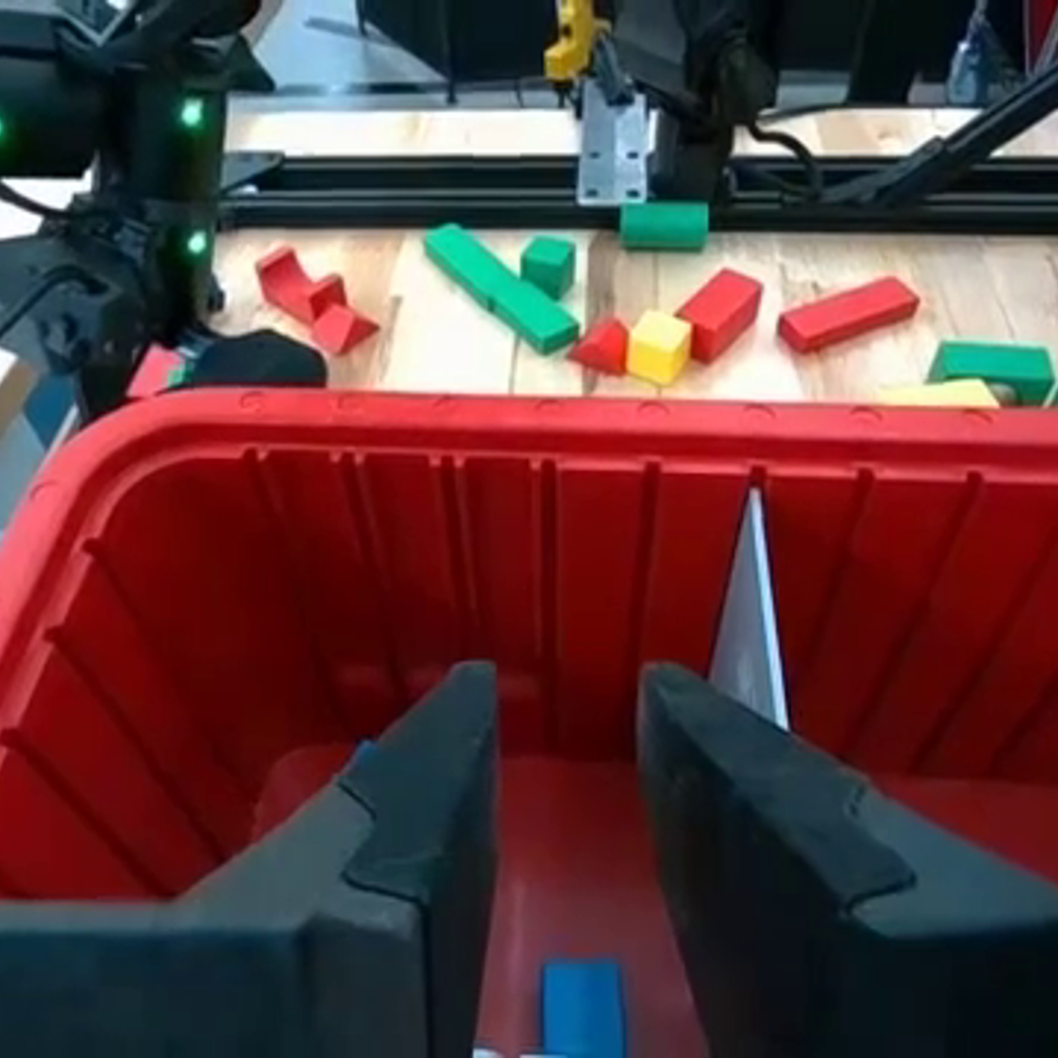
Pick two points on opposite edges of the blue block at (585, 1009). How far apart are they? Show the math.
Physical span ~ 2.9 cm
Edges: (542, 1009), (624, 1009)
Span in pixels = 624 - 542 = 82 px
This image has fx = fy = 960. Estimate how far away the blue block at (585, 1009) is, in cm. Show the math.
Depth = focal length * physical span / span in pixels = 960 * 2.9 / 82 = 34.0 cm
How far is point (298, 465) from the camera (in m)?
0.31
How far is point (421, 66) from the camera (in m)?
2.97
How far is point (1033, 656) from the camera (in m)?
0.34
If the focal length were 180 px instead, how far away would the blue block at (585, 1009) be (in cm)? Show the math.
Depth = focal length * physical span / span in pixels = 180 * 2.9 / 82 = 6.4 cm
